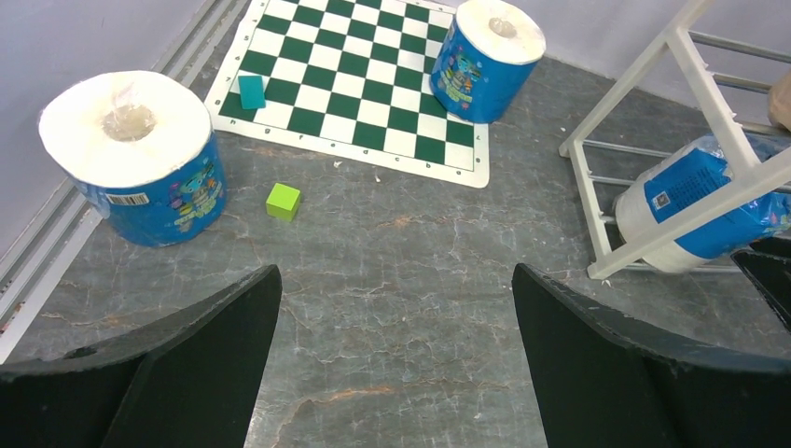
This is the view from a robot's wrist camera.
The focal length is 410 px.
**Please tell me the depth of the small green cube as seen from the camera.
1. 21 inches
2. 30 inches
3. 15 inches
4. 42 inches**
3

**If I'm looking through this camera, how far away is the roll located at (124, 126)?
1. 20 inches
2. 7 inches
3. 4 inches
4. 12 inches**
4

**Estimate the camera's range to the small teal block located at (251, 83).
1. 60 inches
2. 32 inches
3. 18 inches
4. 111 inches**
3

